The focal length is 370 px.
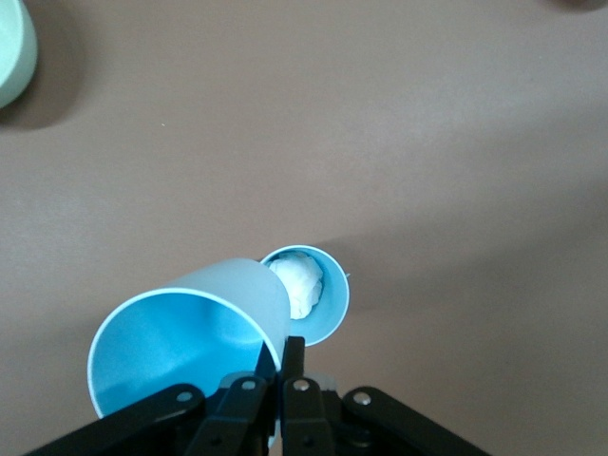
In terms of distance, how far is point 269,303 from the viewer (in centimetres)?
15.8

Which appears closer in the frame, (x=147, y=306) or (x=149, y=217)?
(x=147, y=306)

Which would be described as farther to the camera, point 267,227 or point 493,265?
point 493,265

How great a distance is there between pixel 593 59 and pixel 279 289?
0.425 meters

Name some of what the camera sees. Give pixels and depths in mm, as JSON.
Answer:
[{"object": "upright cup", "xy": [332, 299], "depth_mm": 320}, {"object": "tilted blue cup", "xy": [185, 337], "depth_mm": 183}]

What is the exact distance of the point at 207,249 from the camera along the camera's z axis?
1.126ft

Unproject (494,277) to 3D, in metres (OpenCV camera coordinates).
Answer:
(0.194, 0.047, 0.379)

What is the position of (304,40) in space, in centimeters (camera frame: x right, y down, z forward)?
(-0.2, -18.2, 34.8)

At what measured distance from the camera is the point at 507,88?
0.375 m

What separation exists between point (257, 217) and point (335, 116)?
122 millimetres

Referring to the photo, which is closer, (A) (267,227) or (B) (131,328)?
(B) (131,328)

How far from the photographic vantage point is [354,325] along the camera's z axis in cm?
36.2

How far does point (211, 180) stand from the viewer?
1.121 ft

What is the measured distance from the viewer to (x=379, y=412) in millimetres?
105

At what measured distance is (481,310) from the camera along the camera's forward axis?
378 millimetres

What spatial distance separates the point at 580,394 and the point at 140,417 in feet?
1.533

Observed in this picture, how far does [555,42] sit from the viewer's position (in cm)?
38.0

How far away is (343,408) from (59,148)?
0.340m
